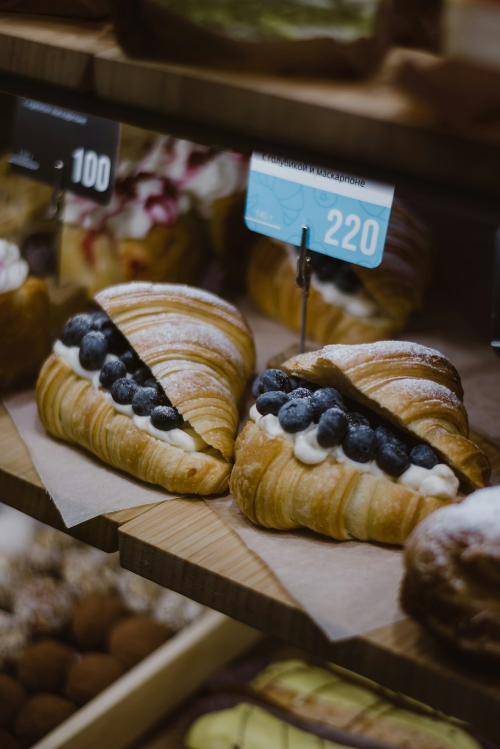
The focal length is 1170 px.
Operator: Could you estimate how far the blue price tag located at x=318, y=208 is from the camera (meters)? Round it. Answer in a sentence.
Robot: Judging by eye, the blue price tag located at x=318, y=208 is 0.66 m from the camera.
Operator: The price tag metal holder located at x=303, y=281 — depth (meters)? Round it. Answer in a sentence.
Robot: The depth of the price tag metal holder located at x=303, y=281 is 0.70 m.
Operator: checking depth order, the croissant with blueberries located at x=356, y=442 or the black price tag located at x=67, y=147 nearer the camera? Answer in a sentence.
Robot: For the croissant with blueberries located at x=356, y=442 versus the black price tag located at x=67, y=147, closer to the camera is the croissant with blueberries.
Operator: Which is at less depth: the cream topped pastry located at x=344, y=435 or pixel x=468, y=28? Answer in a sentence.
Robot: From the camera's viewpoint, the closer of the cream topped pastry located at x=344, y=435 and pixel x=468, y=28 is pixel x=468, y=28.
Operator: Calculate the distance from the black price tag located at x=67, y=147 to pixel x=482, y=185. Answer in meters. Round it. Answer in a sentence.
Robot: In the real scene, the black price tag located at x=67, y=147 and pixel x=482, y=185 are separated by 0.36 m, point to point.
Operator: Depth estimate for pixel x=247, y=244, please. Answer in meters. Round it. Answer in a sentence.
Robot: Pixel x=247, y=244 sits 0.91 m from the camera.
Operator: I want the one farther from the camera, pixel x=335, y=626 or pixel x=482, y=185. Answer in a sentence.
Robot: For pixel x=335, y=626 versus pixel x=482, y=185, the deeper object is pixel x=335, y=626.
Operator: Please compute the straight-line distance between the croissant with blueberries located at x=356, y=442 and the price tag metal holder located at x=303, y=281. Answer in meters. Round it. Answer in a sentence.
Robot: The distance of the croissant with blueberries located at x=356, y=442 from the price tag metal holder located at x=303, y=281 is about 0.13 m.
